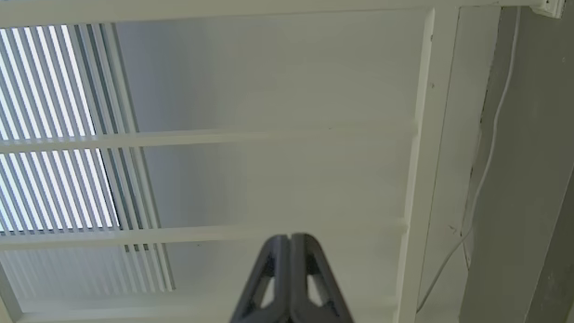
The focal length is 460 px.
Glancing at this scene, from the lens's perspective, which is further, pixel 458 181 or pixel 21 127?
pixel 458 181

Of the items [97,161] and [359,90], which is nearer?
[97,161]

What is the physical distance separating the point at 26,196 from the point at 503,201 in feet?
3.159

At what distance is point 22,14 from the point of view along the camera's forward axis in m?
0.683

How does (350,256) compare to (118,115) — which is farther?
(350,256)

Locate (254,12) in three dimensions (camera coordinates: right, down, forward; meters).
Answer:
(-0.048, -0.218, 0.699)

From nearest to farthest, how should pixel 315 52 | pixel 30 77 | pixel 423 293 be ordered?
pixel 30 77 < pixel 315 52 < pixel 423 293

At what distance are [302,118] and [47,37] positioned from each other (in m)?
0.525

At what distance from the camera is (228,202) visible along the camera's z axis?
1.116 meters

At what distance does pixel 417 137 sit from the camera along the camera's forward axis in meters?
0.795

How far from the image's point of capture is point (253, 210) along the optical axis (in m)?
1.130

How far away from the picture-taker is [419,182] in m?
0.815

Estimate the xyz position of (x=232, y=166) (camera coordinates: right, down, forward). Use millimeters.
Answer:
(-129, 13, 1081)

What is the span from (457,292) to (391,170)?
0.355 m

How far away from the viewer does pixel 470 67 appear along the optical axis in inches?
39.05

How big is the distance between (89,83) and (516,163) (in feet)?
2.550

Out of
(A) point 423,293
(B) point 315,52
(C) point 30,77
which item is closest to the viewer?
(C) point 30,77

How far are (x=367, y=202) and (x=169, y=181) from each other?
1.598ft

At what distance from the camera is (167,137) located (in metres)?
0.774

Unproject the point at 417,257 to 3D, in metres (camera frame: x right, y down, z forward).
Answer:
(0.257, 0.190, 0.888)

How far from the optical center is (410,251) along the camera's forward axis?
88.0 centimetres

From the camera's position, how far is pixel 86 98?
82.9 cm

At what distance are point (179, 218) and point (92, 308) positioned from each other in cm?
30.3
